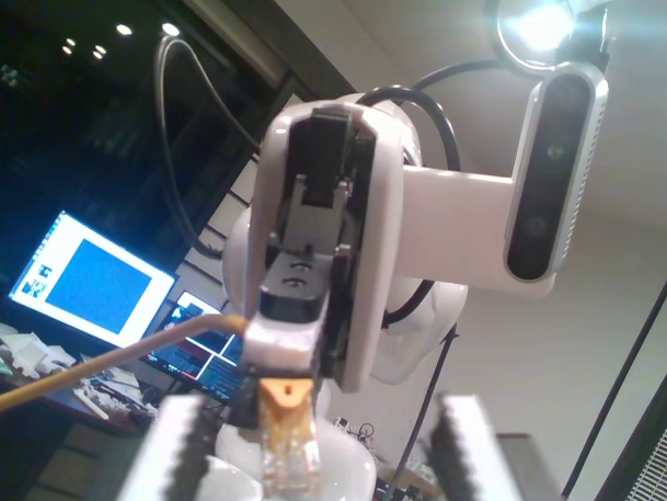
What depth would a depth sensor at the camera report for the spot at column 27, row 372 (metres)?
1.67 m.

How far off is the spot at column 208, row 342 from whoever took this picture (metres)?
2.52 m.

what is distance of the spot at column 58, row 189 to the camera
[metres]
2.73 m.

